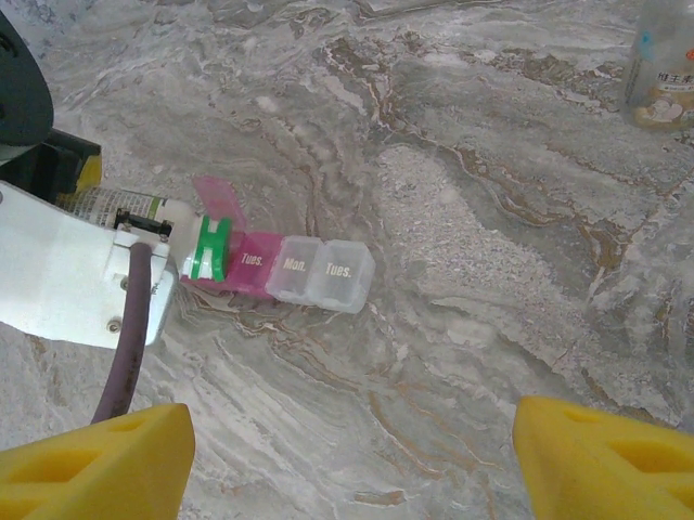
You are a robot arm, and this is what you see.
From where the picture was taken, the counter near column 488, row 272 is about 23.8 centimetres away.
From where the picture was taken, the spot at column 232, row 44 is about 45.0 centimetres away.
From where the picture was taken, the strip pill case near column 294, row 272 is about 25.0 centimetres away.
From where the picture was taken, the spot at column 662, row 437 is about 7.1 centimetres away.
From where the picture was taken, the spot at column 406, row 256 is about 25.9 centimetres away.
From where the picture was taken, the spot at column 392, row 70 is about 35.0 centimetres away.
